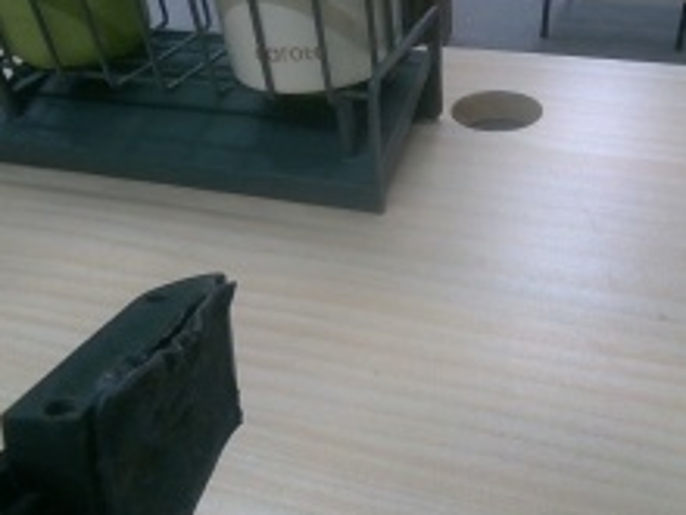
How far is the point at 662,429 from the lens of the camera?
191mm

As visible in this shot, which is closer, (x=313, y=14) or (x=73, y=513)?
(x=73, y=513)

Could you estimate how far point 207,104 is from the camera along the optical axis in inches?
13.73

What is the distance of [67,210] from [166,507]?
0.279m

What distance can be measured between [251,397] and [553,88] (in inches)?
10.22

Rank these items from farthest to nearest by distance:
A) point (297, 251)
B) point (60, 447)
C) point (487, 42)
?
point (487, 42) → point (297, 251) → point (60, 447)

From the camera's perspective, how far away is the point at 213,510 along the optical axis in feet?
0.634

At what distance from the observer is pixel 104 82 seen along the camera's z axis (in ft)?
1.241

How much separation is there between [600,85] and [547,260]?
171 millimetres

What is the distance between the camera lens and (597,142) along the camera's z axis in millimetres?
327

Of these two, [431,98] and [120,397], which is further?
[431,98]

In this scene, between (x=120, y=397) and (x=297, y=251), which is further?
(x=297, y=251)

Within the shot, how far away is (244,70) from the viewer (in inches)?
11.57

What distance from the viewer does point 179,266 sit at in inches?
11.24

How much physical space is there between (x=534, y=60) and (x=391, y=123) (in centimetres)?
15.6

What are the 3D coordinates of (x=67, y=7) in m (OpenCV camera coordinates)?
(-0.122, -0.112, 0.323)

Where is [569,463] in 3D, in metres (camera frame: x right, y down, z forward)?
(0.065, 0.059, 0.187)

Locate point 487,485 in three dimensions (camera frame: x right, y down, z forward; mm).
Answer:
(41, 64, 186)

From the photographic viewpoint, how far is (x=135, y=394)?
0.232ft

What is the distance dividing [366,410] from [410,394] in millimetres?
15

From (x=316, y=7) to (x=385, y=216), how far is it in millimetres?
90

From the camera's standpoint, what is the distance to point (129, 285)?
280 millimetres

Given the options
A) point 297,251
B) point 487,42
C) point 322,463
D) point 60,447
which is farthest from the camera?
point 487,42
